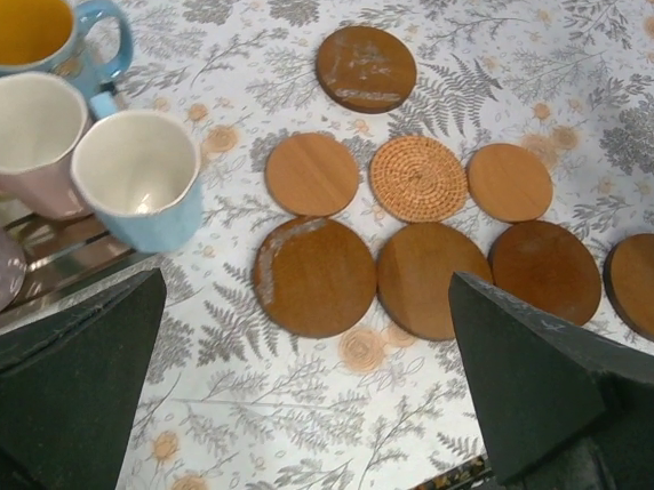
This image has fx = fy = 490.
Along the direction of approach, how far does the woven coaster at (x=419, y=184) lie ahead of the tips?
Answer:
26 cm ahead.
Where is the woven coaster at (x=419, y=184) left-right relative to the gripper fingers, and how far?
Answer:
Something like 11 cm to the right.
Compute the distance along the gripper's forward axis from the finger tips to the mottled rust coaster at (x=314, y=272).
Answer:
That'd be 16 cm.
